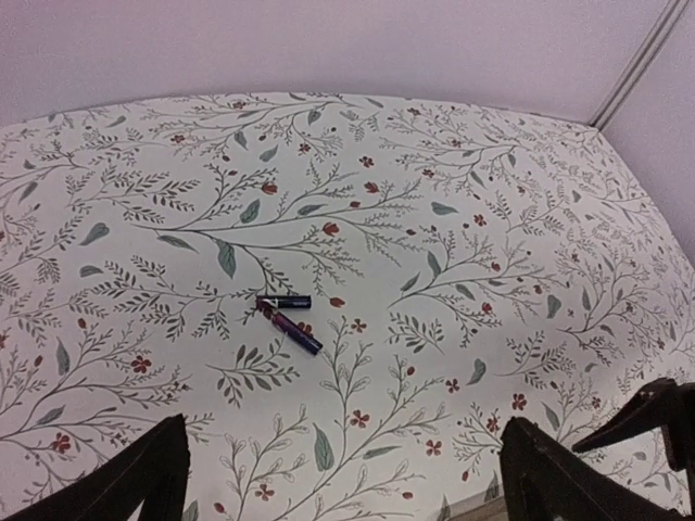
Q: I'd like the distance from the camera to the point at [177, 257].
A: 29.3 cm
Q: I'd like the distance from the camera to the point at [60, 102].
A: 34.9 cm
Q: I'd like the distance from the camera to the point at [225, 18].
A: 35.0 cm
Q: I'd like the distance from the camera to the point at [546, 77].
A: 55.0 cm
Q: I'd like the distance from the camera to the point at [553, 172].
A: 49.2 cm
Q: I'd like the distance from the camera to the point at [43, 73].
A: 30.7 cm
